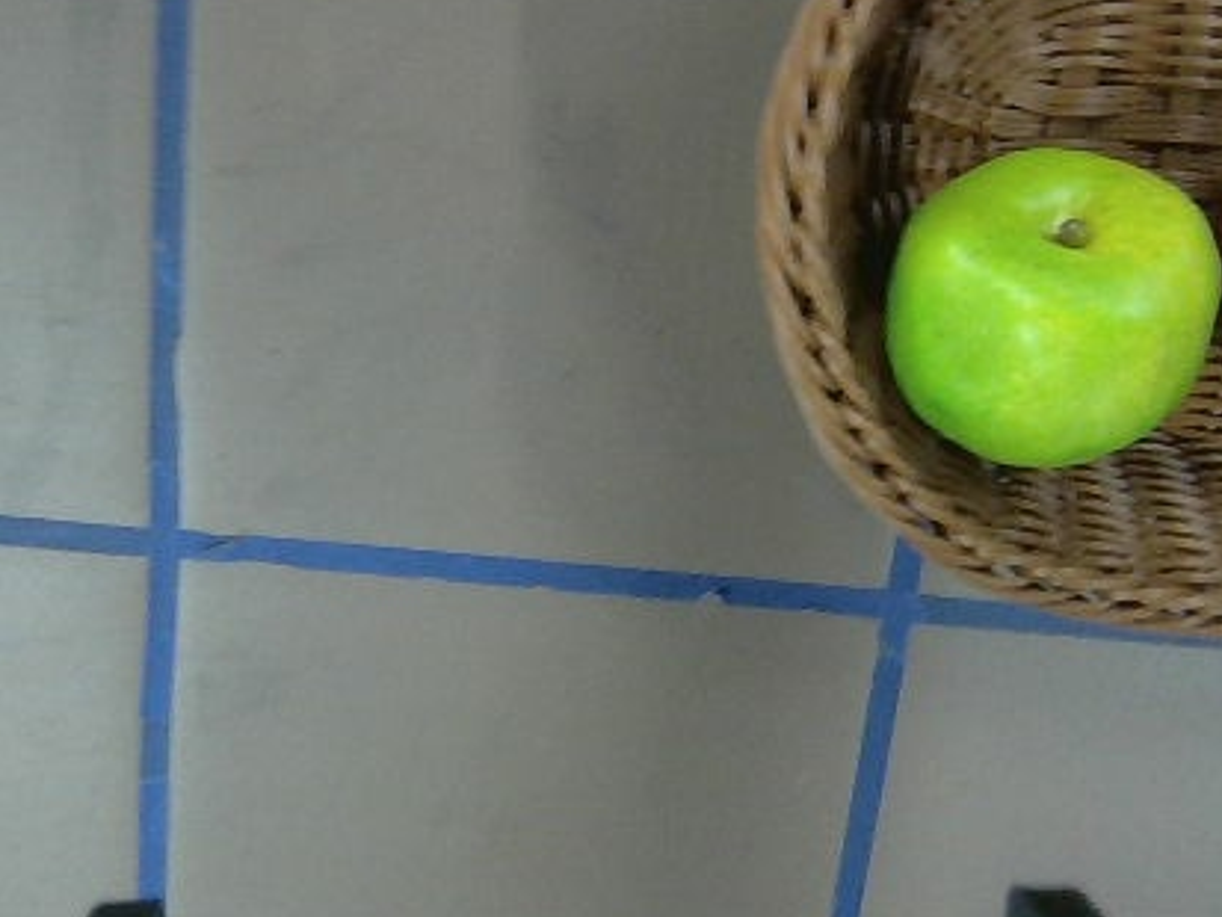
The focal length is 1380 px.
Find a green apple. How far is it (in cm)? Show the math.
Position in the image: (1051, 309)
Opposite edges: (889, 307), (1217, 307)
Size in pixels = 1217 − 889 = 328 px
Physical size ≈ 7.8 cm
Distance from the camera = focal length × physical size / size in pixels = 1380 × 7.8 / 328 = 32.8 cm
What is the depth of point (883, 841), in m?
0.46
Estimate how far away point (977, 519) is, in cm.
36.6
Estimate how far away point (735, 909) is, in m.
0.47
